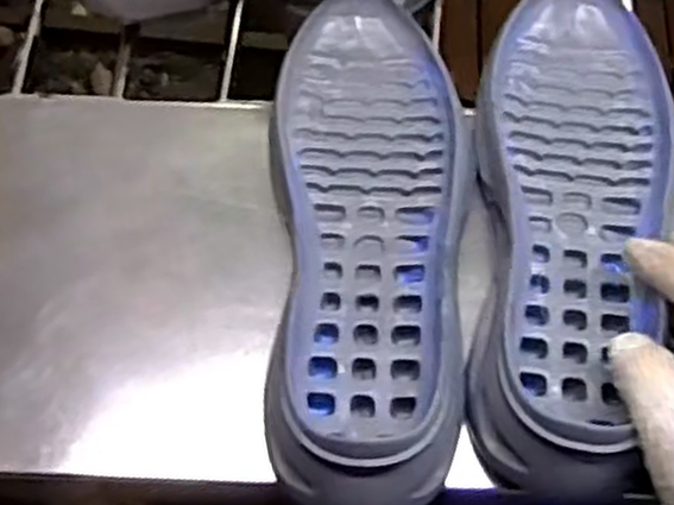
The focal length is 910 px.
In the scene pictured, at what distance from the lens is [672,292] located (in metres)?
0.449

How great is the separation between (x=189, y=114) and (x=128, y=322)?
14.5 centimetres

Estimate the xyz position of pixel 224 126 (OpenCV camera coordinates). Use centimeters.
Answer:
(-7.1, -7.9, 58.0)

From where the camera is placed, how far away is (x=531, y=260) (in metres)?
0.506

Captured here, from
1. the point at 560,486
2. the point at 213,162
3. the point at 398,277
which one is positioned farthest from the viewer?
the point at 213,162

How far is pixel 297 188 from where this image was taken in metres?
0.524

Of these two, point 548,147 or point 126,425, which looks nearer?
point 126,425

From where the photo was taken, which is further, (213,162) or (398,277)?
(213,162)

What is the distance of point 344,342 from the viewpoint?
48.5 centimetres

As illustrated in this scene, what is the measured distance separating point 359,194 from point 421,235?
4.5 centimetres

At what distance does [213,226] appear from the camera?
54.7 cm

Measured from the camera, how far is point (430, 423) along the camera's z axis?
0.451 metres

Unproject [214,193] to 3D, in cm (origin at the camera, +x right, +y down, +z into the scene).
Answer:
(-7.4, -3.6, 55.6)

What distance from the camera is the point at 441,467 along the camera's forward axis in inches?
18.26

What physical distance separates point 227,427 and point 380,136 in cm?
19.7

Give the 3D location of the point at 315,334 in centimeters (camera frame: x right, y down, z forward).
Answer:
(-1.1, 4.4, 48.6)

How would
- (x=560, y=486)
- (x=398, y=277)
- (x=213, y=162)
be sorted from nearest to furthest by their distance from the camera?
(x=560, y=486), (x=398, y=277), (x=213, y=162)

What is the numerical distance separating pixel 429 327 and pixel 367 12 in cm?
21.7

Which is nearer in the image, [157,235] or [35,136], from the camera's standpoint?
[157,235]

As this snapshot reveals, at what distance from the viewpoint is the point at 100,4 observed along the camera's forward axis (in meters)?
0.598

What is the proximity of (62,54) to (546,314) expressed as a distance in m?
0.625

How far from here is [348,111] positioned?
1.840ft

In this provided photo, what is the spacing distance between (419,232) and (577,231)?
0.090m
